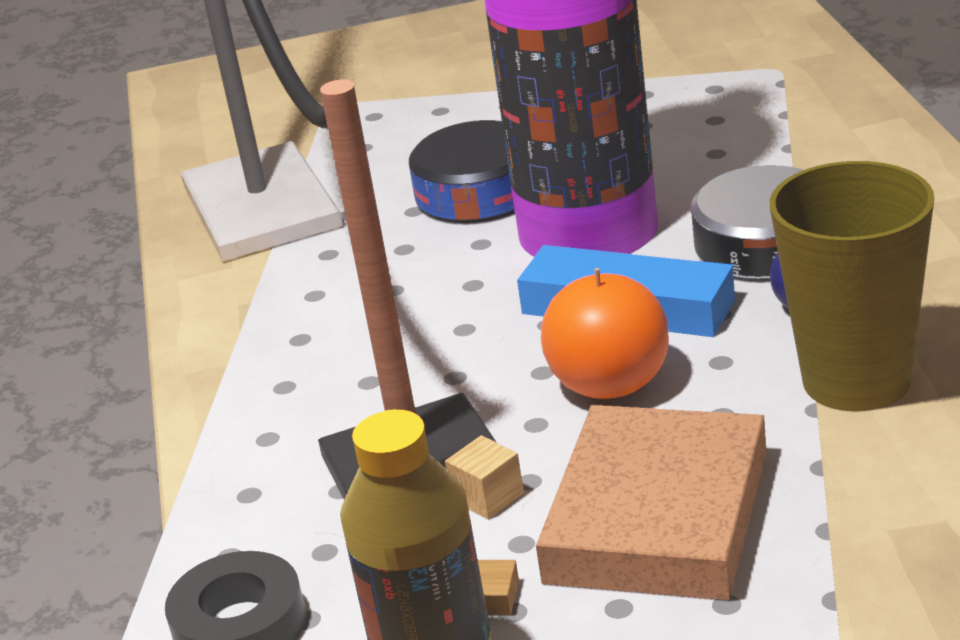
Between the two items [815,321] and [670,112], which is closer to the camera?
[815,321]

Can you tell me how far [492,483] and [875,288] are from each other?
211 mm

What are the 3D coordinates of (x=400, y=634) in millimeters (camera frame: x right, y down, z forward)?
(-34, 135, 776)

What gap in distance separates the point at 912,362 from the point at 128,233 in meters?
1.75

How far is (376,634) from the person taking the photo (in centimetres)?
78.5

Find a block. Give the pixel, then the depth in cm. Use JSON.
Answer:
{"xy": [671, 281], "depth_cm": 102.3}

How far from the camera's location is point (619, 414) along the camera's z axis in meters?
0.92

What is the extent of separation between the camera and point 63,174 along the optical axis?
107.19 inches

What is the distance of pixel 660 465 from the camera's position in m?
0.88

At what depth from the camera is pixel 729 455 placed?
87.7cm

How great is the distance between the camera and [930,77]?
8.538ft

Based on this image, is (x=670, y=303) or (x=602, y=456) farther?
(x=670, y=303)

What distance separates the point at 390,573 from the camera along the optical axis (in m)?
0.76

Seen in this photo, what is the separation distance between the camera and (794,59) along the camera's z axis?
1302 mm

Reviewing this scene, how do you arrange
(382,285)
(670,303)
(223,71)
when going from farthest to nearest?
1. (223,71)
2. (670,303)
3. (382,285)

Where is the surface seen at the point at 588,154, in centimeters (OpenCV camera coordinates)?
(6.4, -9.7, 105.8)

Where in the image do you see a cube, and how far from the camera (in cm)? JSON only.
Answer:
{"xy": [487, 475], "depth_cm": 88.9}

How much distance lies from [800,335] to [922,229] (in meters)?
0.09

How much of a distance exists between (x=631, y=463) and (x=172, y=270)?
0.40m
